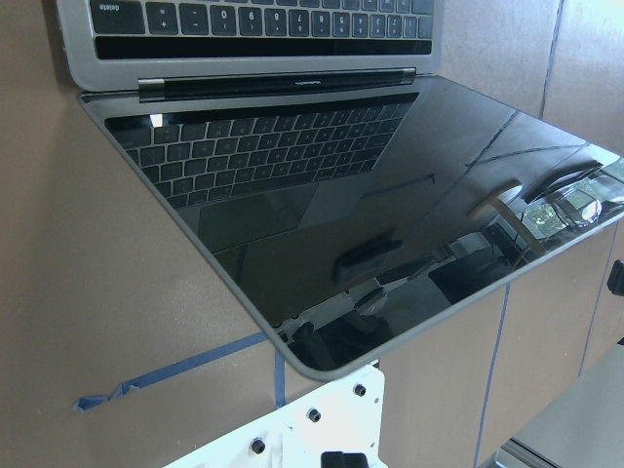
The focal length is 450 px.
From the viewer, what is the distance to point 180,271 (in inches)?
12.09

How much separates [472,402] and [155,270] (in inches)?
20.52

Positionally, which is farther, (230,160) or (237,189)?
(230,160)

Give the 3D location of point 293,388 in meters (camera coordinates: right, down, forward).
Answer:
(-0.016, 0.135, 0.403)

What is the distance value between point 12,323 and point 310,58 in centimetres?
24.9

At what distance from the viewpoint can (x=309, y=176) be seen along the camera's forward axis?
0.228 meters

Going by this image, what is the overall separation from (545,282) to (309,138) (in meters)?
0.582

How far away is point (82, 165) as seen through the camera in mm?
253

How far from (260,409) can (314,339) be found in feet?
0.900

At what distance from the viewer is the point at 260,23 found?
0.289m

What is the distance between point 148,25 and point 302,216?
0.478 feet

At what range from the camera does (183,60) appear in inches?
10.39

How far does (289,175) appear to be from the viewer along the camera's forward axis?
226mm

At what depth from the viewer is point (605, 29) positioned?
2.047 ft

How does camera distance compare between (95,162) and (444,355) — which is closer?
(95,162)

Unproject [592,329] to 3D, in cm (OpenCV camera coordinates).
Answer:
(56.0, 18.5, 90.5)

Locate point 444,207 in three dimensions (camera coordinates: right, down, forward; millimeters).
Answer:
(66, -15, 228)

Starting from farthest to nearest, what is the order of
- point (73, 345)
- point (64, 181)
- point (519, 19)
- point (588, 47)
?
point (588, 47) → point (519, 19) → point (73, 345) → point (64, 181)

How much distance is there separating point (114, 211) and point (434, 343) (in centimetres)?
39.8

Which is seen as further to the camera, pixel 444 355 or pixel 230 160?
pixel 444 355

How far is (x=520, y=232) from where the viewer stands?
0.219m

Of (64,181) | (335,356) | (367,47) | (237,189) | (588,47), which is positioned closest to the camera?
(335,356)

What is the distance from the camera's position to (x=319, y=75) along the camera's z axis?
327 mm
